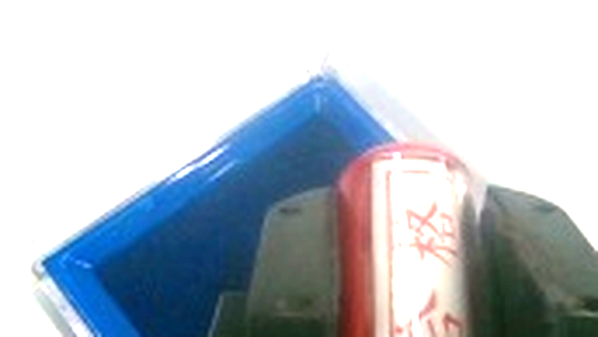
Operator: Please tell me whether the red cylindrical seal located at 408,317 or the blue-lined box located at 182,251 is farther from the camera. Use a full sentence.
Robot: Ranking the red cylindrical seal located at 408,317 and the blue-lined box located at 182,251 by depth, the farther comes out as the blue-lined box.
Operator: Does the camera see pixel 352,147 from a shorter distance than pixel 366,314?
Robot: No
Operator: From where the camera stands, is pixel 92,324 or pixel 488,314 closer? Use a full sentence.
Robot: Between pixel 92,324 and pixel 488,314, the lens is nearest to pixel 488,314.
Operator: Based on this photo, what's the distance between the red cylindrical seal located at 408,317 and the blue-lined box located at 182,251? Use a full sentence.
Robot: The 3D distance between the red cylindrical seal located at 408,317 and the blue-lined box located at 182,251 comes to 3.6 inches.
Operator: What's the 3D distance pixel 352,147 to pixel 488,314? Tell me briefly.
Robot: The estimated distance from pixel 488,314 to pixel 352,147 is 3.8 inches.
